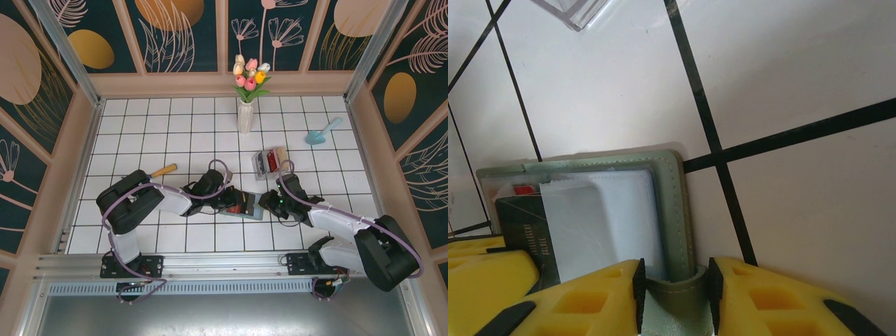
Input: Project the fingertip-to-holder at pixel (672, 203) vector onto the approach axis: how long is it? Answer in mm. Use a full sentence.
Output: In the gripper's forward direction, the gap from the tips to the holder at pixel (672, 203) measures 11 mm.
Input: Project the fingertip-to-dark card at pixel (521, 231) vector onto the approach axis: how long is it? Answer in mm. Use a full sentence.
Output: In the gripper's forward direction, the gap from the tips to the dark card at pixel (521, 231) measures 32 mm.
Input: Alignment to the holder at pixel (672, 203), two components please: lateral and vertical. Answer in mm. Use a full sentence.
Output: The gripper is lined up with the holder at pixel (672, 203) once it moves 2 mm left and 21 mm up.
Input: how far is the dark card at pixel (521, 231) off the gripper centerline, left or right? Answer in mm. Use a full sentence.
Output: The side-to-side move that centers the gripper on the dark card at pixel (521, 231) is 71 mm left.
